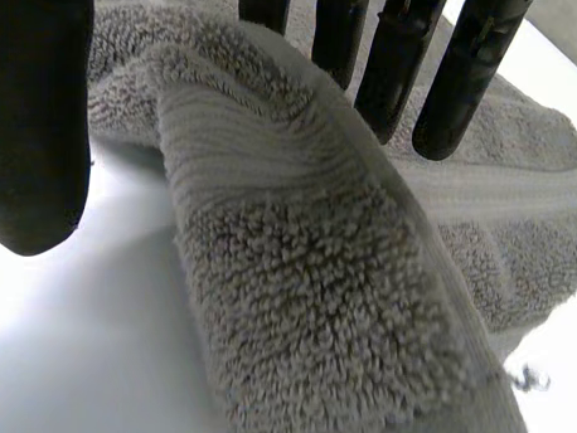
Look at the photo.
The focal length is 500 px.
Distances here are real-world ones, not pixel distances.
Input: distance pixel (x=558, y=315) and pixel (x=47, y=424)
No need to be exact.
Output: That's roughly 0.31 metres.
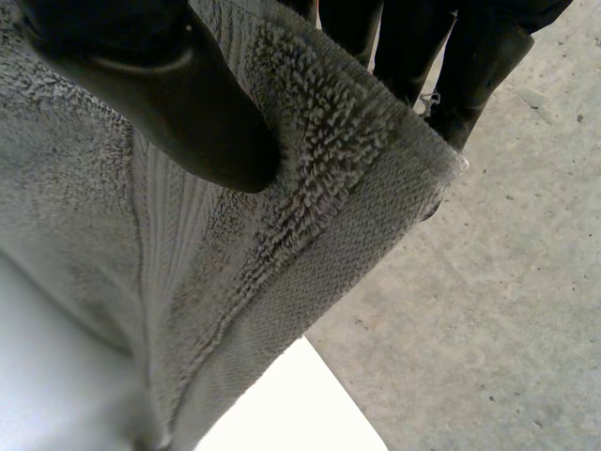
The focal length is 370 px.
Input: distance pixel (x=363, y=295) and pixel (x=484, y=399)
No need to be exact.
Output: That's roughly 0.26 metres.
